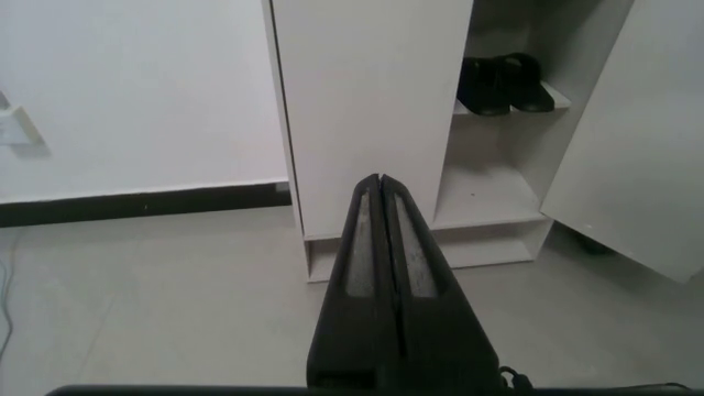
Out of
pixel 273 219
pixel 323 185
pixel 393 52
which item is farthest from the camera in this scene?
pixel 273 219

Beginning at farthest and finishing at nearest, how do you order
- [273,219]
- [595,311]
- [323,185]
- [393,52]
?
1. [273,219]
2. [595,311]
3. [323,185]
4. [393,52]

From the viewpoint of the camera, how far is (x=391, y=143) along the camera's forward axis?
49.9cm

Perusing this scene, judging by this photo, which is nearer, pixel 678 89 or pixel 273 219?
pixel 678 89

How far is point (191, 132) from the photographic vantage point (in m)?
0.730

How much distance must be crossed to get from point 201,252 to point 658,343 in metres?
0.868

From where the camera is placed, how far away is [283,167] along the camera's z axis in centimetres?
80.9

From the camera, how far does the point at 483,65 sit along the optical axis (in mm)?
638

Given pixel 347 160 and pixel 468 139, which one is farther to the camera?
pixel 468 139

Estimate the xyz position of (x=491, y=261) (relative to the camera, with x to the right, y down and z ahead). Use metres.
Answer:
(0.283, 0.122, 0.724)

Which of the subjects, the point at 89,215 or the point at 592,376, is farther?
the point at 89,215

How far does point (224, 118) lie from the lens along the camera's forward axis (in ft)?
2.358

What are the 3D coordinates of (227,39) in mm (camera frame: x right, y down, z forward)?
(-213, -281, 627)

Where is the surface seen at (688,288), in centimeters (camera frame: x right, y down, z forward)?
(65.3, 17.1, 69.3)

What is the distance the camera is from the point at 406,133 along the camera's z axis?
0.493m

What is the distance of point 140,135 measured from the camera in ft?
2.371

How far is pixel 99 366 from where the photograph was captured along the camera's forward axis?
0.592 m

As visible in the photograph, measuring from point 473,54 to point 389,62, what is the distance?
13.96 inches

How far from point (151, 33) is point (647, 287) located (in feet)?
3.363

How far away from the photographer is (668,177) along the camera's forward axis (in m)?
0.486

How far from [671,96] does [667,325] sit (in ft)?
1.442

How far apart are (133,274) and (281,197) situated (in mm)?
338

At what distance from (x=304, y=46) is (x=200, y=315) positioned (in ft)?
1.664
